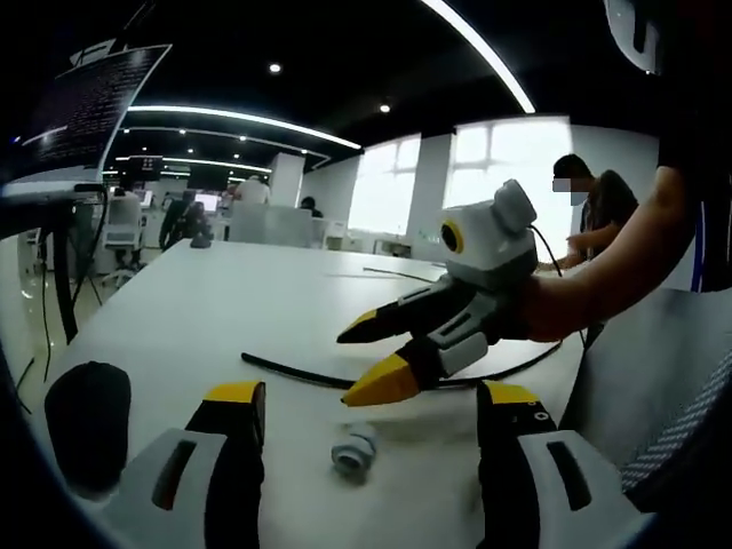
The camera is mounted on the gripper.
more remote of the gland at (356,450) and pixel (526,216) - pixel (526,216)
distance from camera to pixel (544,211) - 6.7 feet
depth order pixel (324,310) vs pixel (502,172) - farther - pixel (502,172)
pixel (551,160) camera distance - 6.2 feet
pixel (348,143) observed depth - 14.9 feet
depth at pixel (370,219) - 14.8 feet
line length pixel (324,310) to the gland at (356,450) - 0.9 feet
